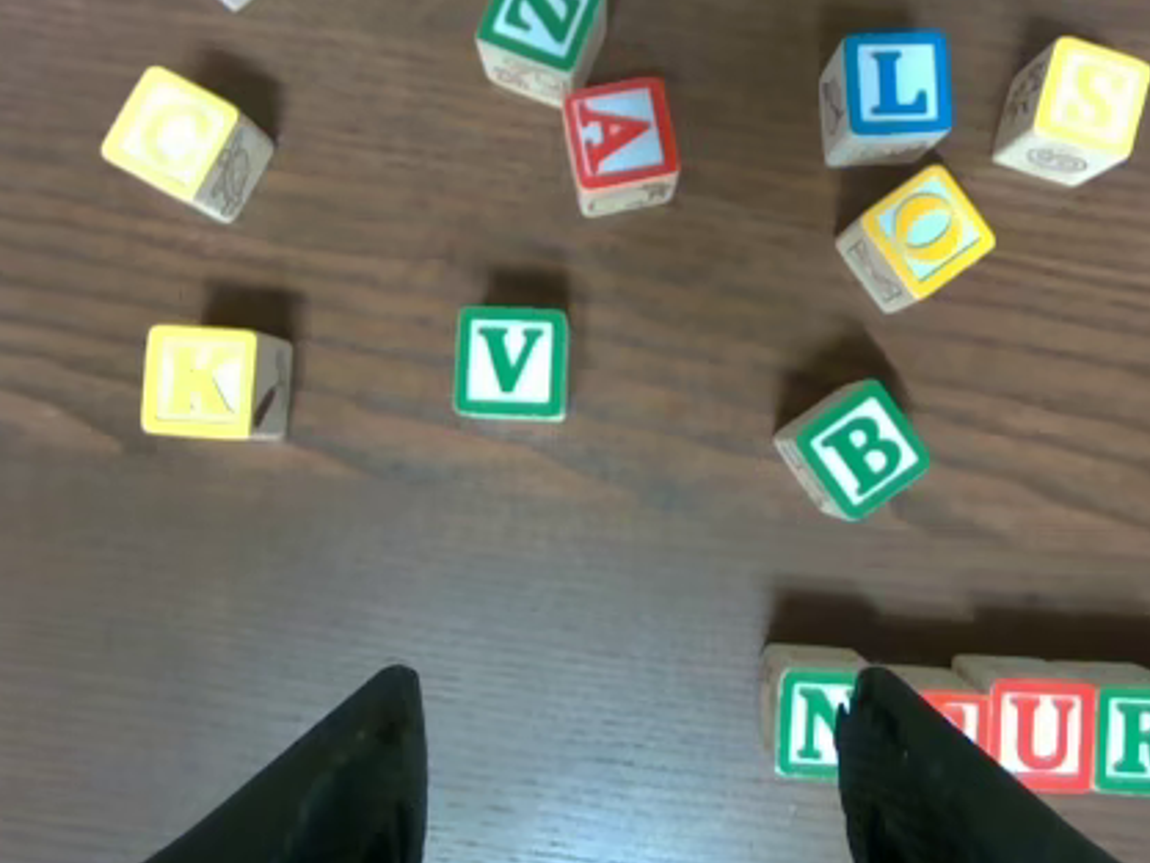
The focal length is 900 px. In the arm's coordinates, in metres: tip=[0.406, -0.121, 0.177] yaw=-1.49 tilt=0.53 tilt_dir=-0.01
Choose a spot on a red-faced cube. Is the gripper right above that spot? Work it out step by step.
Red-faced cube: at (616, 114)
Where the gripper would land: (590, 554)
Error right in the picture ≈ 0.005 m
Error up in the picture ≈ 0.127 m
Picture right, in the arm's axes = (cos(yaw), sin(yaw)) = (cos(-1.49), sin(-1.49)) = (0.081, -0.997)
Picture up, in the arm's axes = (-sin(yaw), cos(yaw)) = (0.997, 0.081)
Move = error right × picture right + error up × picture up = 0.005 × (0.081, -0.997) + 0.127 × (0.997, 0.081) = (0.127, 0.005) m
Goal = tip + move = (0.406, -0.121) + (0.127, 0.005) = (0.533, -0.116) m
Length of the move = √(0.127² + 0.005²) = 0.127 m
Lined up (within 0.02 m)? 0.127 ≥ 0.02, so no
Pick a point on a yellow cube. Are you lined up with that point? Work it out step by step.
Yellow cube: at (916, 238)
Where the gripper would land: (590, 554)
Error right in the picture ≈ 0.091 m
Error up in the picture ≈ 0.093 m
Picture right, in the arm's axes = (cos(yaw), sin(yaw)) = (cos(-1.49), sin(-1.49)) = (0.081, -0.997)
Picture up, in the arm's axes = (-sin(yaw), cos(yaw)) = (0.997, 0.081)
Move = error right × picture right + error up × picture up = 0.091 × (0.081, -0.997) + 0.093 × (0.997, 0.081) = (0.100, -0.083) m
Goal = tip + move = (0.406, -0.121) + (0.100, -0.083) = (0.506, -0.204) m
Length of the move = √(0.100² + (-0.083)²) = 0.130 m
Lined up (within 0.02 m)? 0.130 ≥ 0.02, so no
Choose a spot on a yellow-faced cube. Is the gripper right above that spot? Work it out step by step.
Yellow-faced cube: at (213, 365)
Where the gripper would land: (590, 554)
Error right in the picture ≈ -0.106 m
Error up in the picture ≈ 0.055 m
Picture right, in the arm's axes = (cos(yaw), sin(yaw)) = (cos(-1.49), sin(-1.49)) = (0.081, -0.997)
Picture up, in the arm's axes = (-sin(yaw), cos(yaw)) = (0.997, 0.081)
Move = error right × picture right + error up × picture up = -0.106 × (0.081, -0.997) + 0.055 × (0.997, 0.081) = (0.046, 0.110) m
Goal = tip + move = (0.406, -0.121) + (0.046, 0.110) = (0.452, -0.011) m
Length of the move = √(0.046² + 0.110²) = 0.119 m
Lined up (within 0.02 m)? 0.119 ≥ 0.02, so no
